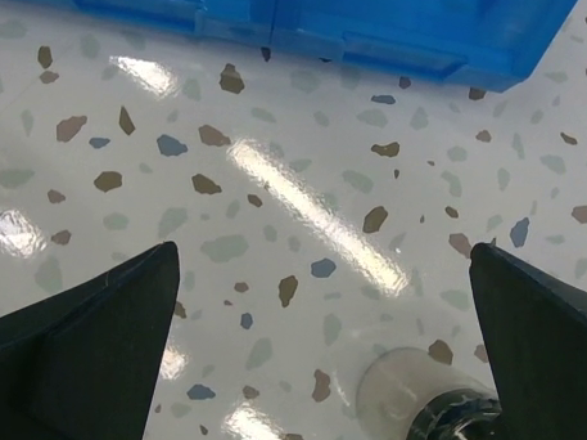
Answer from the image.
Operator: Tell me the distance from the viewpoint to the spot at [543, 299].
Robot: 9.4cm.
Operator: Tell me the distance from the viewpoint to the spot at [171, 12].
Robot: 27.7cm.
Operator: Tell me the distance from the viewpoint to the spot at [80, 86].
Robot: 31.2cm.
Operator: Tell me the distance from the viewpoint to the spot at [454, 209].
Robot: 33.3cm.
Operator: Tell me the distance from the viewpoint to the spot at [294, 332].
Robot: 31.8cm.
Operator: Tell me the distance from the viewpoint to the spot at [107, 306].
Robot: 10.9cm.
